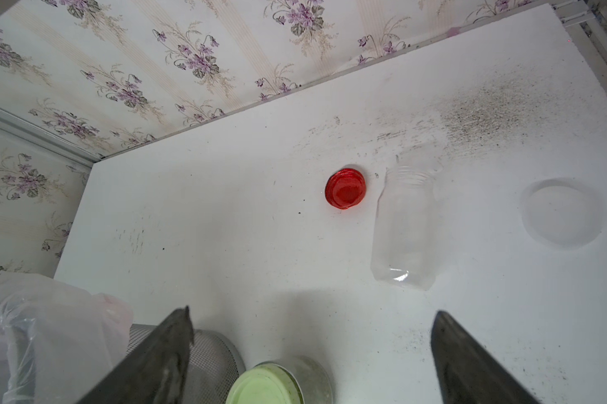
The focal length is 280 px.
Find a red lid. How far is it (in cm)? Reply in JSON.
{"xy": [346, 188], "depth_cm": 44.6}
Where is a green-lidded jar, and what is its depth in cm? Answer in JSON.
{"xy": [272, 390], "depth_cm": 27.7}
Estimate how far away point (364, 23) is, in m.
0.52
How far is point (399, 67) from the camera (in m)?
0.51
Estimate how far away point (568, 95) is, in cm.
37.1
